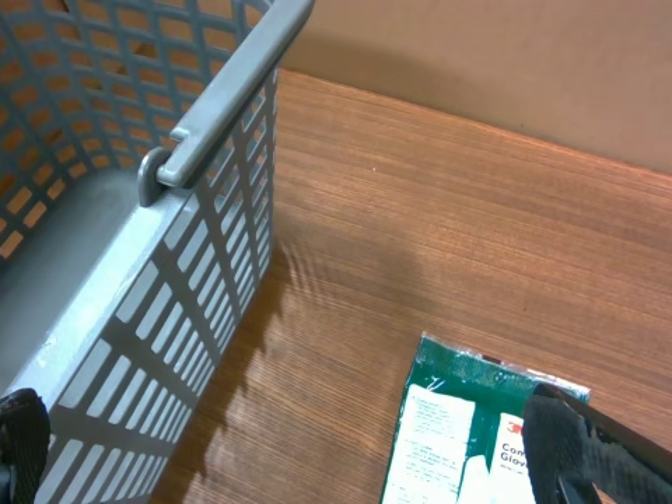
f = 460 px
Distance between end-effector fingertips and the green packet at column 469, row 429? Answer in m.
0.312
